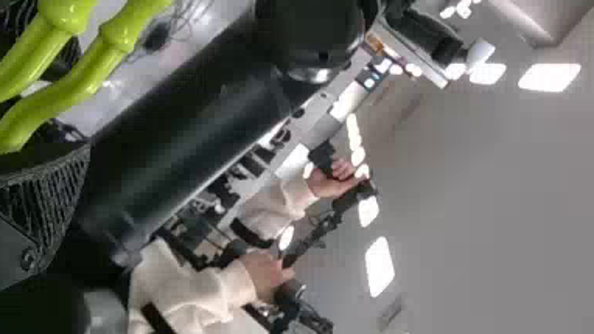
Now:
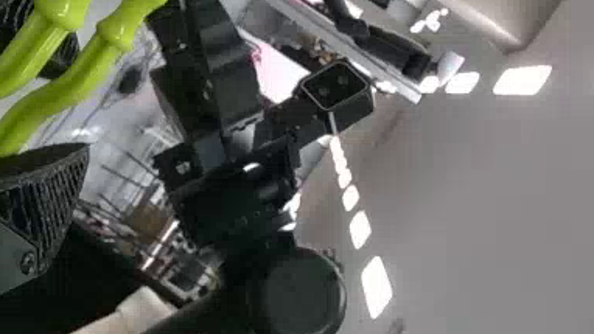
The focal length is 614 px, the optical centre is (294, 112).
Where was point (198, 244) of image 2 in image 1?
moved
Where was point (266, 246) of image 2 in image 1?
moved
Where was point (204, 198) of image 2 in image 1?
moved
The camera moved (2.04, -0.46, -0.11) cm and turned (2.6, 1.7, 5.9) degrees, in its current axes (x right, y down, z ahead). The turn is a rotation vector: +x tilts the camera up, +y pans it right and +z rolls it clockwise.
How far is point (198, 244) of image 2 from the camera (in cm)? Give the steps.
Same point in image 1: it moved, so can't triangulate
Depth by eye ~ 41.6 cm
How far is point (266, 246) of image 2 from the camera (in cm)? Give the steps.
Same point in image 1: it moved, so can't triangulate
Depth by eye ~ 42.0 cm
